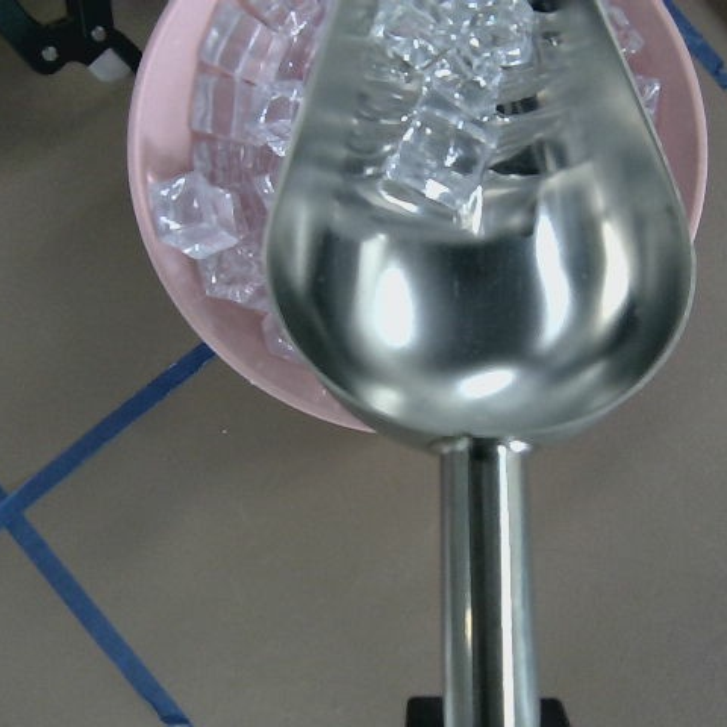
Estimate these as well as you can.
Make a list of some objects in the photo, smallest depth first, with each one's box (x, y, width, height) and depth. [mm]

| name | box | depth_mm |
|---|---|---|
| clear plastic ice cube | [150, 171, 97, 88] | 236 |
| pink bowl | [127, 0, 580, 430] | 252 |
| clear plastic ice cube | [197, 238, 74, 74] | 257 |
| clear plastic ice cube | [601, 0, 43, 58] | 259 |
| clear plastic ice cube | [635, 74, 27, 49] | 261 |
| clear plastic ice cube | [200, 0, 89, 83] | 262 |
| clear plastic ice cube | [191, 73, 63, 68] | 266 |
| clear plastic ice cube | [245, 82, 58, 76] | 269 |
| clear plastic ice cube | [262, 314, 41, 48] | 270 |
| clear plastic ice cube | [192, 136, 88, 52] | 271 |
| clear plastic ice cube | [250, 167, 29, 45] | 272 |
| clear plastic ice cube | [276, 17, 47, 65] | 276 |

